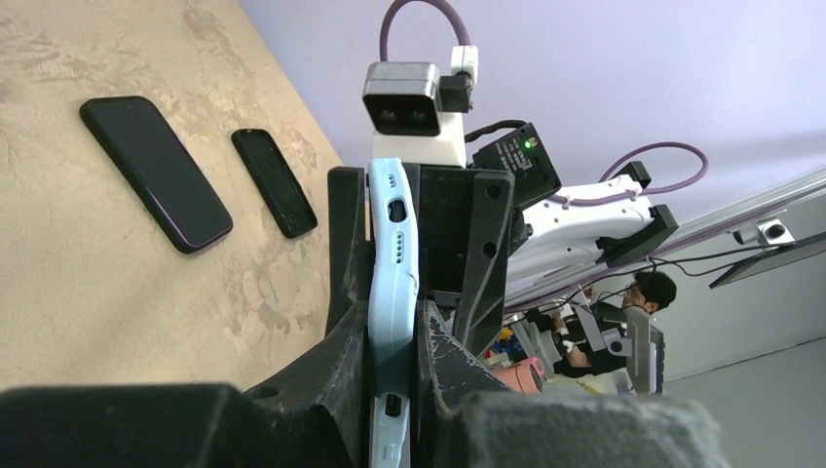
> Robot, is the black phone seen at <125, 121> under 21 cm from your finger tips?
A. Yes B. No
B
